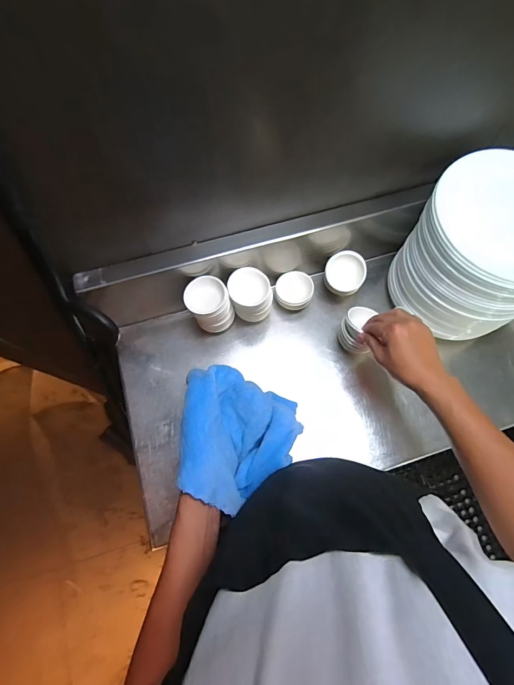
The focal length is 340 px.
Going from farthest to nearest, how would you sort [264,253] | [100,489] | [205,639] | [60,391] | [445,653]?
[60,391] > [100,489] > [264,253] > [205,639] > [445,653]

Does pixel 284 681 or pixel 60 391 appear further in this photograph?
pixel 60 391

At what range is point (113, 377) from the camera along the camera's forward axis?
25.55 inches

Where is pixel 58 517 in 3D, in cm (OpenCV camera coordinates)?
(-70.2, 61.7, 118.4)

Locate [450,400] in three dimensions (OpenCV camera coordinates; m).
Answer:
(0.256, 0.077, 0.442)

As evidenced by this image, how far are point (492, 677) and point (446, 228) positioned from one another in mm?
597

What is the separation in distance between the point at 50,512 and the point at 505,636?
1.383 metres

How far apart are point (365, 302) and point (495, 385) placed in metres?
0.291

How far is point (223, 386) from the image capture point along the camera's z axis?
48.2 cm

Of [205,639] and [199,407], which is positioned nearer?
[205,639]

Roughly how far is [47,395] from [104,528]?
0.627 m

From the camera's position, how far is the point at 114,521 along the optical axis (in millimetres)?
1251

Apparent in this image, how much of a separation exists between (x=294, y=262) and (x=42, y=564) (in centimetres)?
131.7

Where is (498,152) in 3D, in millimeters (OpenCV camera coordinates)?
(383, -302, 532)

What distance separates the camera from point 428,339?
0.487 m

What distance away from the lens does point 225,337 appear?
66.5 centimetres

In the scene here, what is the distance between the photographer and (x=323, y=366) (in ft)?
2.352

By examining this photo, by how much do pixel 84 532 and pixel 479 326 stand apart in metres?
1.397

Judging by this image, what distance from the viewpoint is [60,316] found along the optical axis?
52.3 cm

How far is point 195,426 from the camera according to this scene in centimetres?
42.5

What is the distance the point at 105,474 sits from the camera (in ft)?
4.165

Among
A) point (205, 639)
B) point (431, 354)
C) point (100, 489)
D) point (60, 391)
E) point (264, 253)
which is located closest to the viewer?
point (205, 639)

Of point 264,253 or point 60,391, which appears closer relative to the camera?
point 264,253
